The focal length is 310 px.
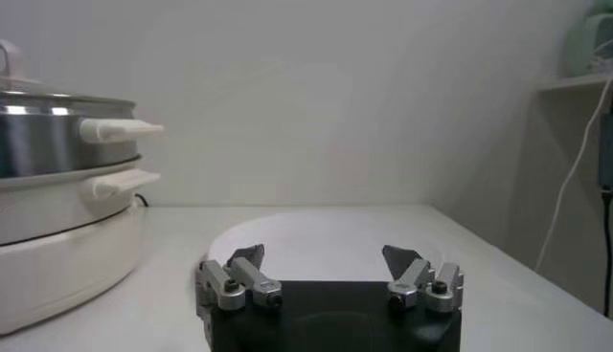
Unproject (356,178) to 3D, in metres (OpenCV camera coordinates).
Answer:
(0.110, 0.002, 0.742)

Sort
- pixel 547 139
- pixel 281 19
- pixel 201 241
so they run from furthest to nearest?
pixel 547 139, pixel 281 19, pixel 201 241

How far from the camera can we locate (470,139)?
0.740m

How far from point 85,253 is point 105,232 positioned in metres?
0.029

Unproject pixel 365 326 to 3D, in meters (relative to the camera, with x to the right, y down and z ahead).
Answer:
(0.023, 0.062, 0.129)

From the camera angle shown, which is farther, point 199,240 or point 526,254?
point 526,254

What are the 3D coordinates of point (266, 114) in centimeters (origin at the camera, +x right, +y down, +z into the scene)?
(-9.7, -14.1, 70.0)

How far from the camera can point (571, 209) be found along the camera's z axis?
791 millimetres

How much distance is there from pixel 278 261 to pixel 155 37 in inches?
21.37

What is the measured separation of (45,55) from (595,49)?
3.795ft

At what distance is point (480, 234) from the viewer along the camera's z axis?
2.596 ft

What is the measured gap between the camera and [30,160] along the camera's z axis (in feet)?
0.902

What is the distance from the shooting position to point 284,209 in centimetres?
72.3

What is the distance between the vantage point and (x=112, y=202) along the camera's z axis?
0.353 m

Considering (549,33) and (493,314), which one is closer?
(493,314)

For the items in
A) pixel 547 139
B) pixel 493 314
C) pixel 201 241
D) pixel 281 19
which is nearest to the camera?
pixel 493 314

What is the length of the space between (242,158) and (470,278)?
0.510m

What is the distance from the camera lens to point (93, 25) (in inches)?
25.42

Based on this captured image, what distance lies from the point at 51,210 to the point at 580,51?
0.970 metres

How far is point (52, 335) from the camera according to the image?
299mm

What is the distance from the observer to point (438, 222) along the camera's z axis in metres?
0.631

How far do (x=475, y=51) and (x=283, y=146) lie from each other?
18.94 inches
